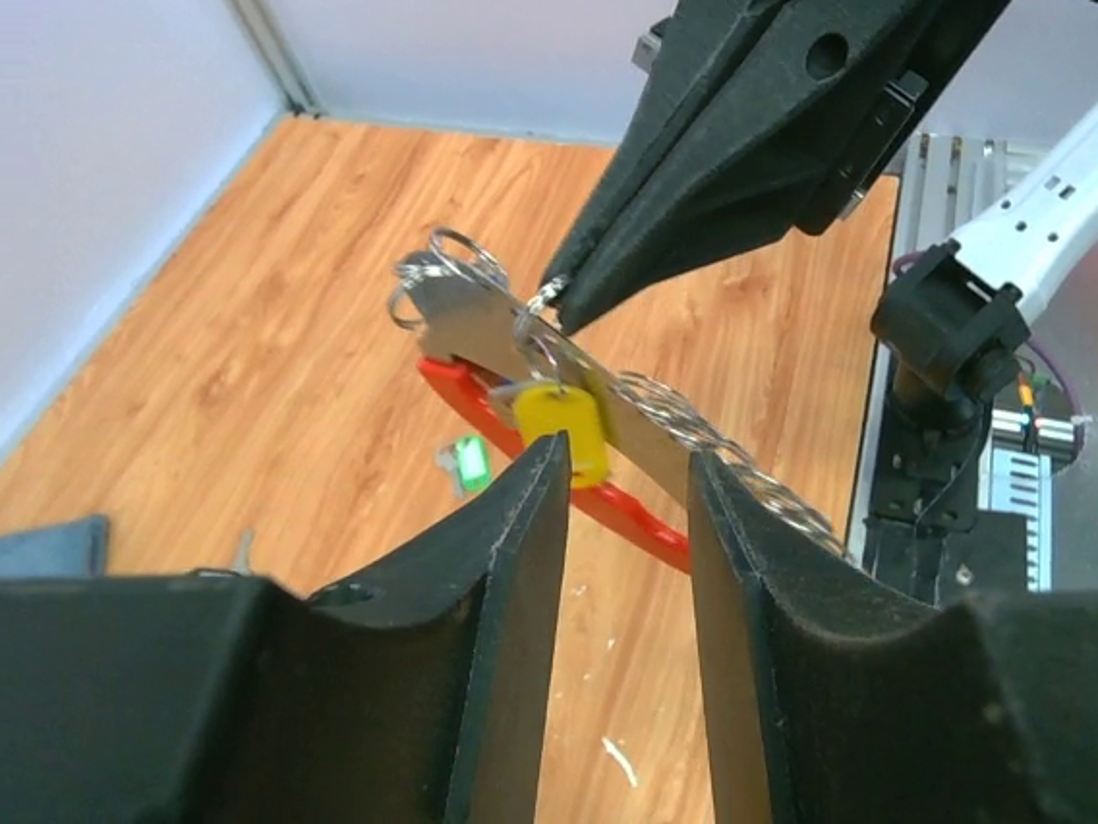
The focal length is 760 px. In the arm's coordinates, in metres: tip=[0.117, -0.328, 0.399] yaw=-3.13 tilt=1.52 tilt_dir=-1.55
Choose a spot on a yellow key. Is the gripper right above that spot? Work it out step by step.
Yellow key: pixel (544, 407)
Going straight down, the gripper lands at: (714, 778)
Gap right in the picture ≈ -0.023 m
Gap up in the picture ≈ 0.029 m
Picture right, in the arm's axes = (cos(yaw), sin(yaw)) = (cos(-3.13), sin(-3.13)) = (-1.000, -0.012)
Picture up, in the arm's axes = (-sin(yaw), cos(yaw)) = (0.012, -1.000)
Move = gap right × picture right + gap up × picture up = -0.023 × (-1.000, -0.012) + 0.029 × (0.012, -1.000) = (0.023, -0.029) m
Goal = tip + move = (0.117, -0.328) + (0.023, -0.029) = (0.140, -0.357) m
Length of the move = √(0.023² + (-0.029)²) = 0.037 m
Lined up (within 0.02 m)? 0.037 ≥ 0.02, so no
